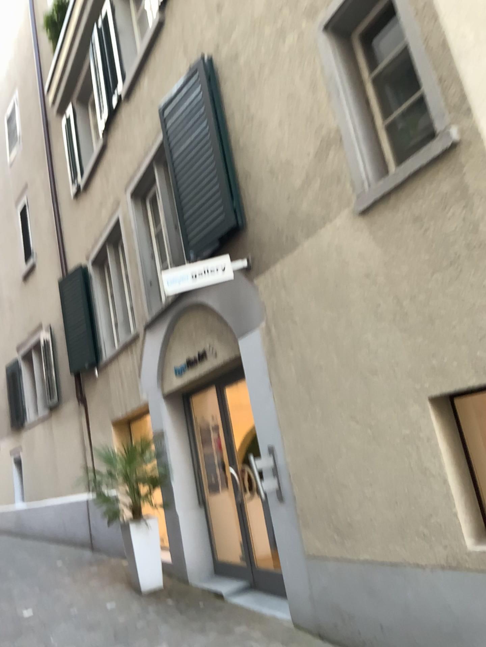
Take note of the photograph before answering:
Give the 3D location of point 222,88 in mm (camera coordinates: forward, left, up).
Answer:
(4516, 176, 1935)

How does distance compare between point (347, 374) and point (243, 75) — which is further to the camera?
point (243, 75)

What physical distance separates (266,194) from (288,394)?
1480 mm

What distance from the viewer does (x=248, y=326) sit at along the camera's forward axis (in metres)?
4.29

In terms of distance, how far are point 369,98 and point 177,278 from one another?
2.01m

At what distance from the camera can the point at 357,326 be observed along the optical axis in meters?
3.23

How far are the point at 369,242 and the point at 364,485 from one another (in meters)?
1.43

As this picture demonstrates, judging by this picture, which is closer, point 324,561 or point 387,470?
point 387,470

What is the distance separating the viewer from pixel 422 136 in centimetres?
298

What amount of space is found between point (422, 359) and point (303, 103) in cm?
186

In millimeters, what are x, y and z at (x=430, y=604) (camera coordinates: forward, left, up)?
(2828, -967, -1467)

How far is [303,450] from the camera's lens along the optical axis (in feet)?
12.2

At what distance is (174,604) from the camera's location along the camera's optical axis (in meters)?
4.84

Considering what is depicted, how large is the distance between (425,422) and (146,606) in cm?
342

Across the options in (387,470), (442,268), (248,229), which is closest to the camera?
(442,268)

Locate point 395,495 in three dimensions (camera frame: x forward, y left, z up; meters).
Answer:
(3.02, -0.84, -0.96)

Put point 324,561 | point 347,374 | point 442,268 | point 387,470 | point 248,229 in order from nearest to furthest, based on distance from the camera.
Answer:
point 442,268, point 387,470, point 347,374, point 324,561, point 248,229

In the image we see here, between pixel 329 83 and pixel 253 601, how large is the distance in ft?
13.1

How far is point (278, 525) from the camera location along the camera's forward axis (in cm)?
404

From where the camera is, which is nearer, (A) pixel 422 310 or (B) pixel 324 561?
(A) pixel 422 310

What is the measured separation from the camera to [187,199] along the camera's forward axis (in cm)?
478

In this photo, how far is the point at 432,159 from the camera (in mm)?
2703

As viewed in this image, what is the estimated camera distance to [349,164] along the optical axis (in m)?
3.23
